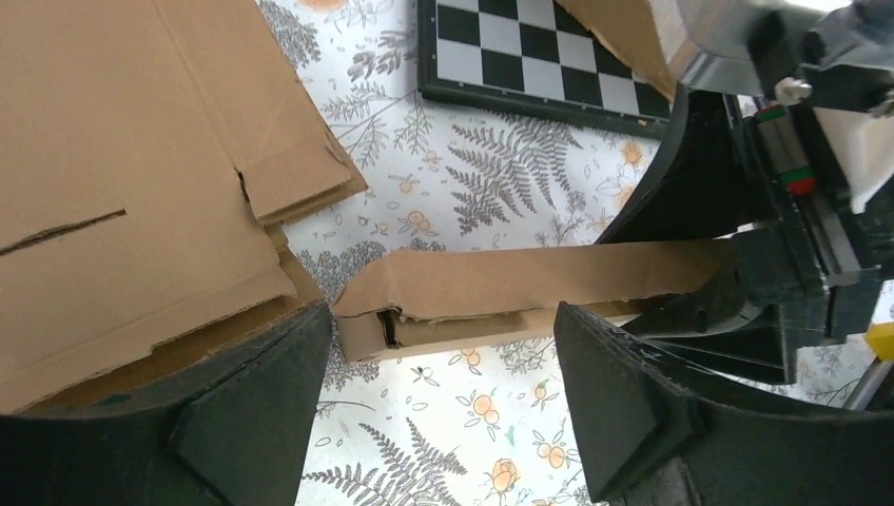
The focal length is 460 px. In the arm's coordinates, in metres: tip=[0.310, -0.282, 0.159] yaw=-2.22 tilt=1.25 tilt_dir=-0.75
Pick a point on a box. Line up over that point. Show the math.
Box: at (429, 300)
Where the gripper would land: (440, 316)
Gap right in the picture: about -0.004 m
Gap up in the picture: about 0.006 m
Picture right, in the arm's axes = (cos(yaw), sin(yaw)) = (cos(-2.22), sin(-2.22)) = (-0.605, -0.797)
Picture up, in the arm's axes = (-sin(yaw), cos(yaw)) = (0.797, -0.605)
Move = gap right * picture right + gap up * picture up = -0.004 * (-0.605, -0.797) + 0.006 * (0.797, -0.605) = (0.007, 0.000) m
New position = tip + move = (0.310, -0.282) + (0.007, 0.000) = (0.317, -0.282) m
Length of the move = sqrt(0.007^2 + 0.000^2) = 0.007 m
Already lined up (within 0.02 m)? 0.007 < 0.02, so yes
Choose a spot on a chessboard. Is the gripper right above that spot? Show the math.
Chessboard: at (513, 60)
Where the gripper would land: (440, 316)
Gap right in the picture: about 0.091 m
Gap up in the picture: about 0.241 m
Picture right, in the arm's axes = (cos(yaw), sin(yaw)) = (cos(-2.22), sin(-2.22)) = (-0.605, -0.797)
Picture up, in the arm's axes = (-sin(yaw), cos(yaw)) = (0.797, -0.605)
Move = gap right * picture right + gap up * picture up = 0.091 * (-0.605, -0.797) + 0.241 * (0.797, -0.605) = (0.137, -0.218) m
New position = tip + move = (0.310, -0.282) + (0.137, -0.218) = (0.447, -0.500) m
Length of the move = sqrt(0.137^2 + (-0.218)^2) = 0.257 m
Lined up (within 0.02 m)? 0.257 >= 0.02, so no
